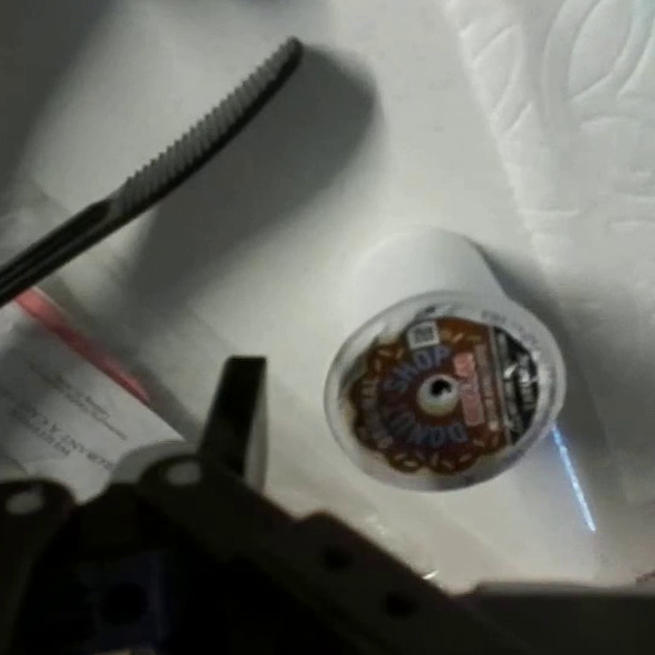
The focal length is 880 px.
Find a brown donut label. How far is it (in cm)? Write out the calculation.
Pixel: (439, 398)
Edges: (341, 395), (538, 395)
Size in pixels = 538 - 341 = 197 px
Real size ≈ 4.1 cm
Distance from the camera = focal length · real size / size in pixels = 880 · 4.1 / 197 = 18.3 cm
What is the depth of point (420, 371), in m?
0.18
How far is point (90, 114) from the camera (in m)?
0.20
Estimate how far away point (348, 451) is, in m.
0.19
